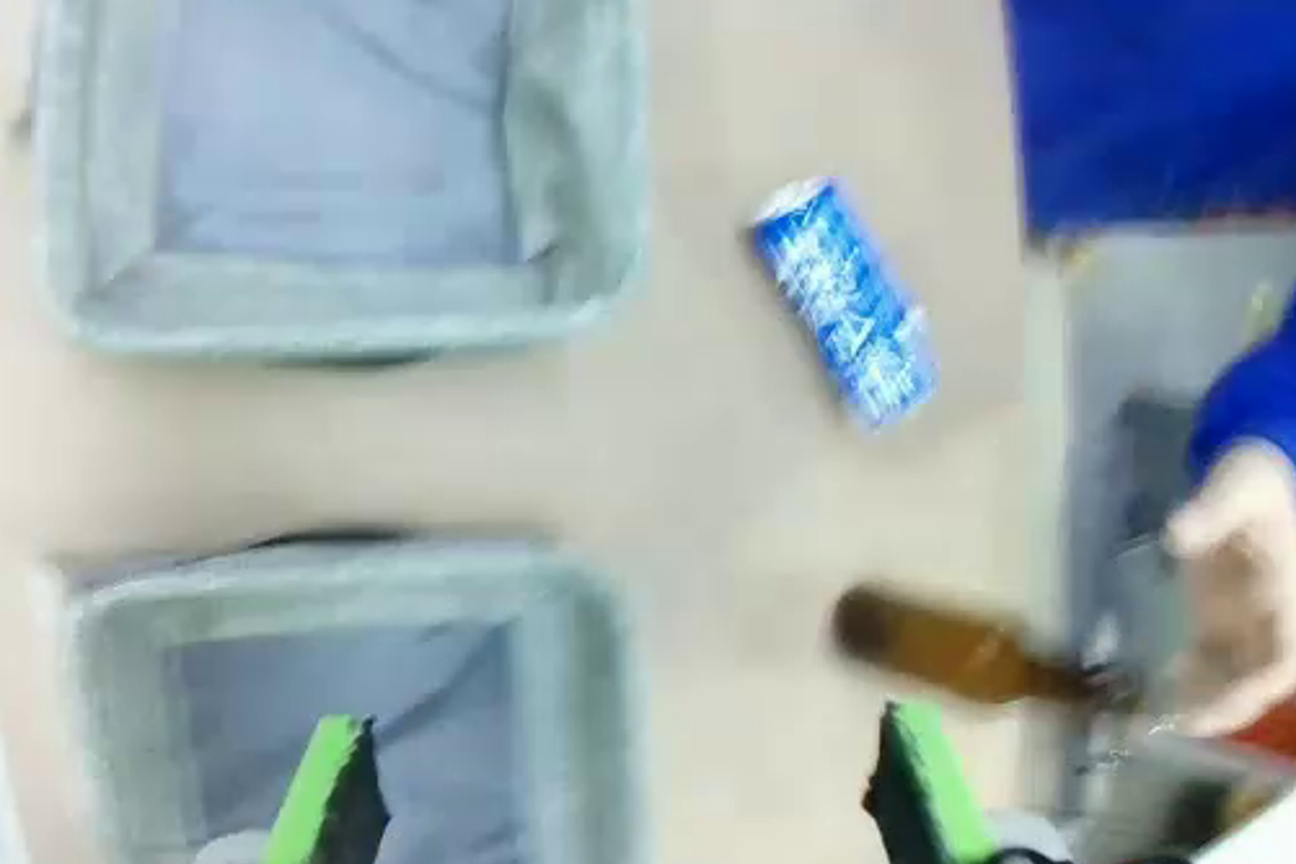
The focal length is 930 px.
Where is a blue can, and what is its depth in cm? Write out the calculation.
Location: (821, 252)
Edge pixels: (807, 324), (890, 276)
Size in the image = sqrt((890 - 807)^2 + (324 - 276)^2) = 96 px
Actual size: about 4.9 cm
Depth = focal length * actual size / size in the image = 930 * 4.9 / 96 = 47.5 cm
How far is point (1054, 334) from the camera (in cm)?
169.7
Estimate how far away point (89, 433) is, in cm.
35.9
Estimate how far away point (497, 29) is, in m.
0.409
